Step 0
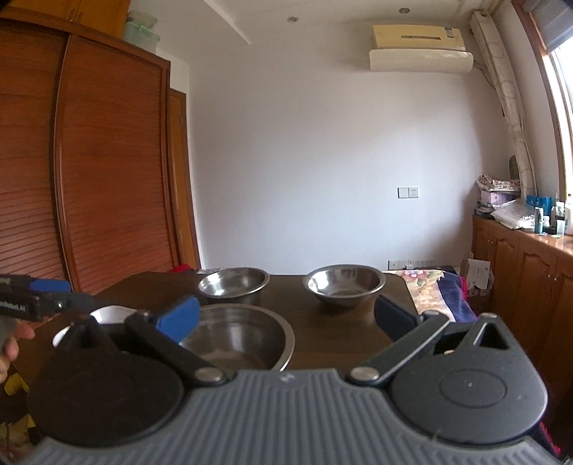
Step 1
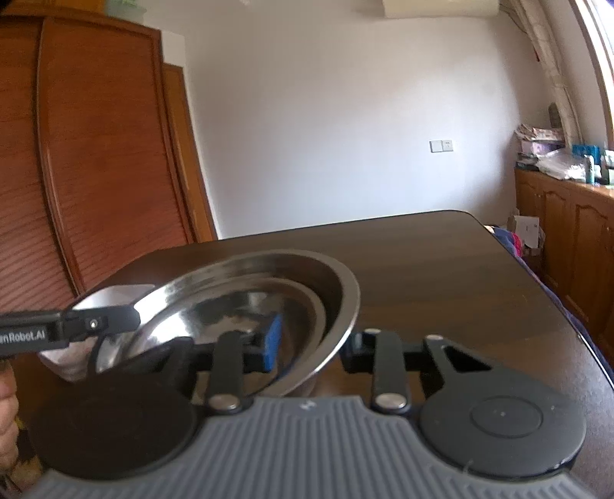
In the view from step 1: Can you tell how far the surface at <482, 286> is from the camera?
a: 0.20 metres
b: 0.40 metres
a: 0.20 metres
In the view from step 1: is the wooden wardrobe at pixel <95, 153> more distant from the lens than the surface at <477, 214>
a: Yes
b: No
b: No
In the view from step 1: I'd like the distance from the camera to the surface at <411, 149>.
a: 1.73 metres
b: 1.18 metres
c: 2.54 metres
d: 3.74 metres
a: 1.73 metres
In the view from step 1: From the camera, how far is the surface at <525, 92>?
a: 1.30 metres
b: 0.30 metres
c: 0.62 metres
a: 1.30 metres
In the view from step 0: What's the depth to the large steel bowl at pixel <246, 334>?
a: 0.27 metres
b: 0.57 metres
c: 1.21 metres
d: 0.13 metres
a: 0.27 metres
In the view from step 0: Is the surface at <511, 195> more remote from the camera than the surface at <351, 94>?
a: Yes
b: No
b: No
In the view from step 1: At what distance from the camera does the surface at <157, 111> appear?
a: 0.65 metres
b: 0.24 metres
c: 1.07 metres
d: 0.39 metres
c: 1.07 metres
